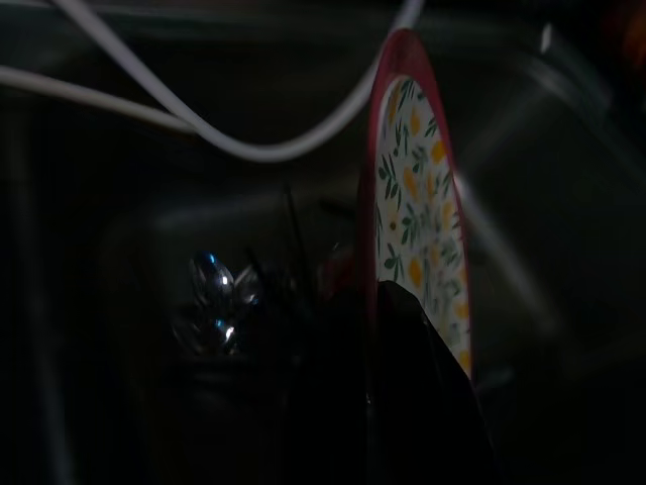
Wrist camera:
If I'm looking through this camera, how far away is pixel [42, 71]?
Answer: 196 millimeters, roughly.
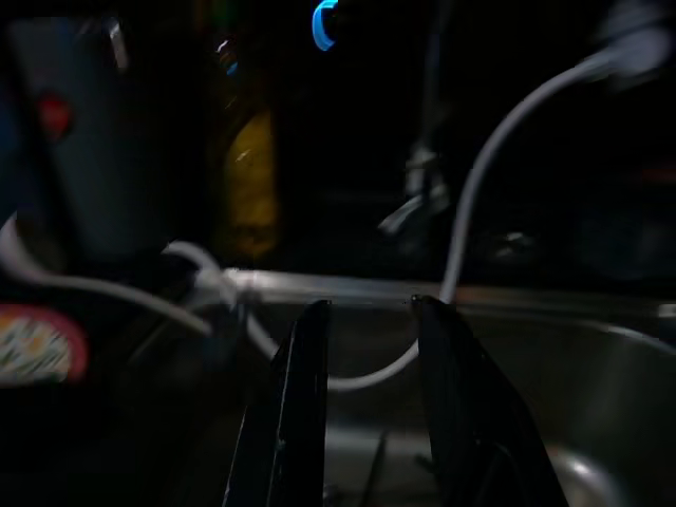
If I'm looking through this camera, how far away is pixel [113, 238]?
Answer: 445 millimeters, roughly.
